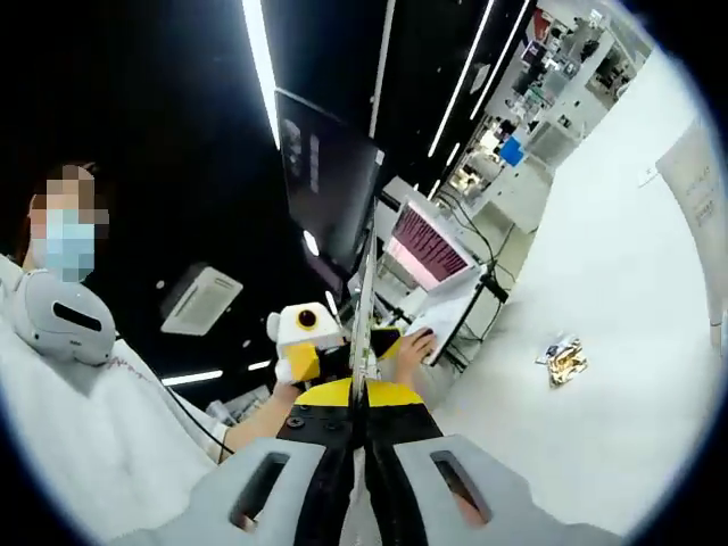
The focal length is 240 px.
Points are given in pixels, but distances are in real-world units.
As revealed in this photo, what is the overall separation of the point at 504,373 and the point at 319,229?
774 mm

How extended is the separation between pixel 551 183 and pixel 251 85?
2855 millimetres

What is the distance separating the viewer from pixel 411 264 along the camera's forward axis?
0.782m

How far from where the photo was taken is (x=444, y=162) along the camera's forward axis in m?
5.200

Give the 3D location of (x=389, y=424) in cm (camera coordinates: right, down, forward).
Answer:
(1.0, 5.1, 6.9)

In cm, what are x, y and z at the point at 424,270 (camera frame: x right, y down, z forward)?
(20.2, -1.2, 72.8)

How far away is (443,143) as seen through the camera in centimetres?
508.1

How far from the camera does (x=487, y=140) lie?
4.542 meters

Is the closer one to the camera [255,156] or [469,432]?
[469,432]

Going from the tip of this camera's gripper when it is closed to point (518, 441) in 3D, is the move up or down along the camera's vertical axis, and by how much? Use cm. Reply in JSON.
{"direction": "down", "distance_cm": 16.8}

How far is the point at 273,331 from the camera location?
0.291 metres

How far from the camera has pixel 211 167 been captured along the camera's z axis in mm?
1665

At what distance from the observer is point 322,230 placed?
87.9cm

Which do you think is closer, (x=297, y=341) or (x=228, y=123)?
(x=297, y=341)

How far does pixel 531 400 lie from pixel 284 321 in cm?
36.4

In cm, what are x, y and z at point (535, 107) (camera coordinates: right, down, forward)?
(380.6, -361.6, 320.3)

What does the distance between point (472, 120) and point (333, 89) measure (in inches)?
170.53

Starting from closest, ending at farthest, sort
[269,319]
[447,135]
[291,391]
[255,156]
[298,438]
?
[298,438] → [291,391] → [269,319] → [255,156] → [447,135]

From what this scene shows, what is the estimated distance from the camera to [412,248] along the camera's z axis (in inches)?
27.27

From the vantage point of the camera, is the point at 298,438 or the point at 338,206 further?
the point at 338,206

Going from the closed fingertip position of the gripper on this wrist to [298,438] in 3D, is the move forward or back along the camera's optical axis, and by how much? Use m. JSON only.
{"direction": "back", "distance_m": 0.066}

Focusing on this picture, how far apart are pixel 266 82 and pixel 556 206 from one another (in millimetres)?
1945

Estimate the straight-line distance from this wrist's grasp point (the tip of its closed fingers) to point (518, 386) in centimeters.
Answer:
33.2

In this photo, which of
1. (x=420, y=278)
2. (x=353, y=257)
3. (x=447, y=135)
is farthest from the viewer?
(x=447, y=135)

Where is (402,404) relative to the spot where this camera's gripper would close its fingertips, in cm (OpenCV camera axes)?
(0.5, -0.6, -4.6)

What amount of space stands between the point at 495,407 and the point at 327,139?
24.55 inches

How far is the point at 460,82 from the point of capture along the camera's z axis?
3569 mm
